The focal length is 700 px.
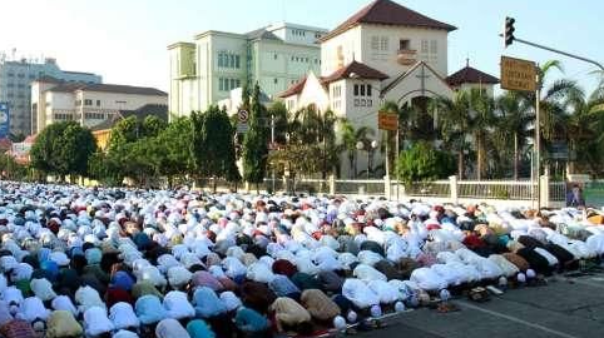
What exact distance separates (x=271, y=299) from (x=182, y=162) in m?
48.0

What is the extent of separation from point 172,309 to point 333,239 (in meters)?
9.31

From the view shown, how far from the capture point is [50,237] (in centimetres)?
2188

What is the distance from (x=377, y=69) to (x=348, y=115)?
21.3 feet

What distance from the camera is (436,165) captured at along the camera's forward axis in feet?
127

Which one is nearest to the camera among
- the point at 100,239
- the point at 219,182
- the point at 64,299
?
the point at 64,299

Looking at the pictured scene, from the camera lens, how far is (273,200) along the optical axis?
118 ft

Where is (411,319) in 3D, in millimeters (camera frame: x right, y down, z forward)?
(2128, 2935, 13784)

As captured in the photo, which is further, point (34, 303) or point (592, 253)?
point (592, 253)

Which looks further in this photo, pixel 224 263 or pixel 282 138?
pixel 282 138

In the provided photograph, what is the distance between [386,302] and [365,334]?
1634mm

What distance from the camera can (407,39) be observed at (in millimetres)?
58860

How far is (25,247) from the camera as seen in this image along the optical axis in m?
20.7

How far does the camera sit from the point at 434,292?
15.3m

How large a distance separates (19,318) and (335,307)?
224 inches

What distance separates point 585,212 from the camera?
89.9 ft

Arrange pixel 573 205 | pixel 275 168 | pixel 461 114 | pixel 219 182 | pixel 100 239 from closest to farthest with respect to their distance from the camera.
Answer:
pixel 100 239
pixel 573 205
pixel 461 114
pixel 275 168
pixel 219 182

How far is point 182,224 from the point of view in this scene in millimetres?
26114

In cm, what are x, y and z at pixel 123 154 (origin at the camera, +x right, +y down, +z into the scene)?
(-1813, -146, 7059)

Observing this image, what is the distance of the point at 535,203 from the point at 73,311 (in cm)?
2345

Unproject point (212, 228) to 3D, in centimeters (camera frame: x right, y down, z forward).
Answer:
(-310, 206, 2421)

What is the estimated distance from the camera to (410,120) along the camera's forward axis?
45.1 meters

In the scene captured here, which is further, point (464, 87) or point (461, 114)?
point (464, 87)
